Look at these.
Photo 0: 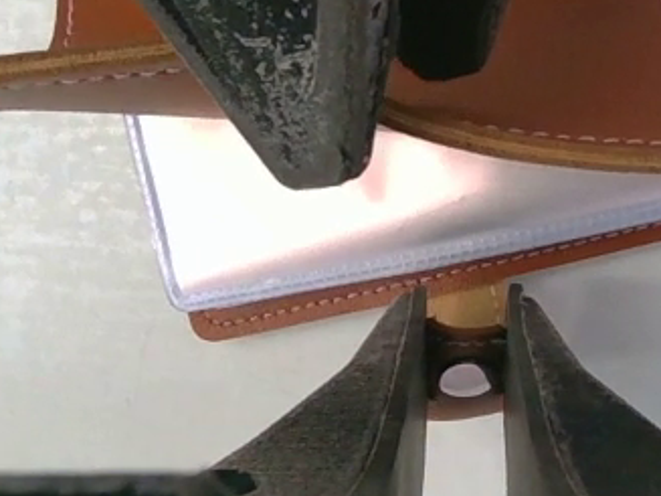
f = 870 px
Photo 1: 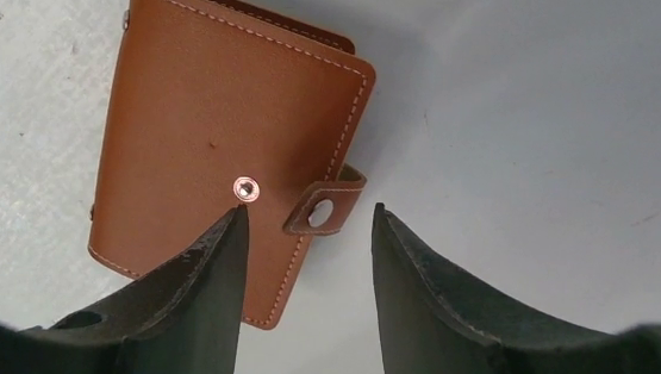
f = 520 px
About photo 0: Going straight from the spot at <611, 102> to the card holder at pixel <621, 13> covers 22 mm.
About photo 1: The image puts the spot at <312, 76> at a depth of 148 mm.
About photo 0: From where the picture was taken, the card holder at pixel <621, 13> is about 124 mm away.
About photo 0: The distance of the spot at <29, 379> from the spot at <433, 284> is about 91 mm.
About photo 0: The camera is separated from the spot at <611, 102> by 110 mm.
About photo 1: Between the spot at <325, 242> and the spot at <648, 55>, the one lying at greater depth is the spot at <325, 242>.
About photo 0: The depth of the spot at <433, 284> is 162 mm.
